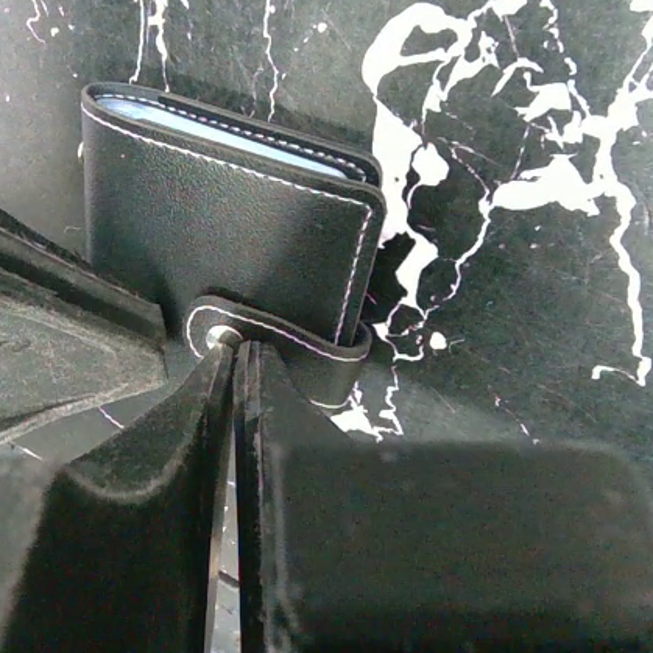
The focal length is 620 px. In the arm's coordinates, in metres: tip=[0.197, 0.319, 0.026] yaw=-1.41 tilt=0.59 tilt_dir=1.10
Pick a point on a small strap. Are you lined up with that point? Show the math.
Small strap: pixel (323, 368)
Where the gripper would land: (237, 353)
Gap right in the picture ≈ 0.020 m
Gap up in the picture ≈ 0.001 m
Picture right, in the arm's axes = (cos(yaw), sin(yaw)) = (cos(-1.41), sin(-1.41)) = (0.160, -0.987)
Picture up, in the arm's axes = (-sin(yaw), cos(yaw)) = (0.987, 0.160)
Move = gap right × picture right + gap up × picture up = 0.020 × (0.160, -0.987) + 0.001 × (0.987, 0.160) = (0.004, -0.020) m
New position = tip + move = (0.197, 0.319) + (0.004, -0.020) = (0.201, 0.299) m
Distance to move = √(0.004² + (-0.020)²) = 0.02040 m
Lined up (within 0.02 m)? 0.02040 ≥ 0.02, so no
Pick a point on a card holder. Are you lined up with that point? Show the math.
Card holder: pixel (212, 201)
Where the gripper would land: (237, 353)
Gap right in the picture ≈ -0.008 m
Gap up in the picture ≈ 0.037 m
Picture right, in the arm's axes = (cos(yaw), sin(yaw)) = (cos(-1.41), sin(-1.41)) = (0.160, -0.987)
Picture up, in the arm's axes = (-sin(yaw), cos(yaw)) = (0.987, 0.160)
Move = gap right × picture right + gap up × picture up = -0.008 × (0.160, -0.987) + 0.037 × (0.987, 0.160) = (0.035, 0.014) m
New position = tip + move = (0.197, 0.319) + (0.035, 0.014) = (0.232, 0.333) m
Distance to move = √(0.035² + 0.014²) = 0.038 m
Lined up (within 0.02 m)? 0.038 ≥ 0.02, so no
